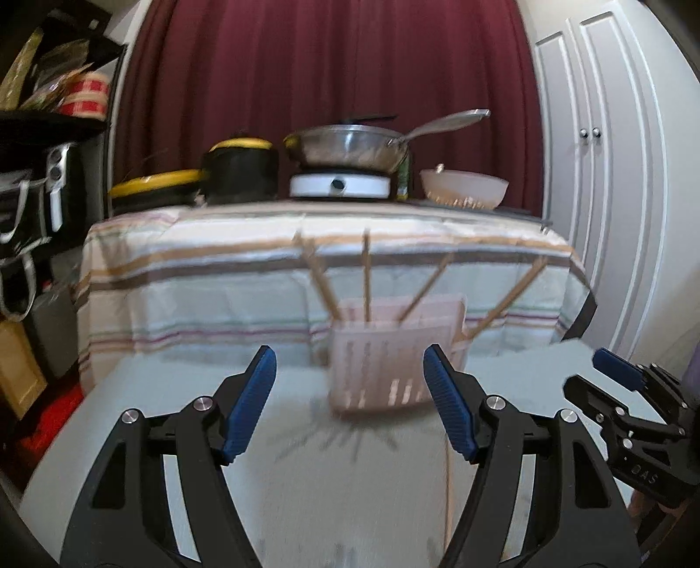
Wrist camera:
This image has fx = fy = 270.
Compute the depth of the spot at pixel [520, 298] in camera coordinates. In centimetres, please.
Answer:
52.5 centimetres
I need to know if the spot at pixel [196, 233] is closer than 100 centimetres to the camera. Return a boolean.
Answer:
true
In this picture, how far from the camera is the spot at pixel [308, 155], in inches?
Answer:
21.9 inches
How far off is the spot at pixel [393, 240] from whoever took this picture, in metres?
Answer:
0.476 metres
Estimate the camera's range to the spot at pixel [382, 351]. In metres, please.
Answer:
0.286 metres
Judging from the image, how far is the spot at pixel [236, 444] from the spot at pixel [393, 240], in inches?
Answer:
17.4 inches
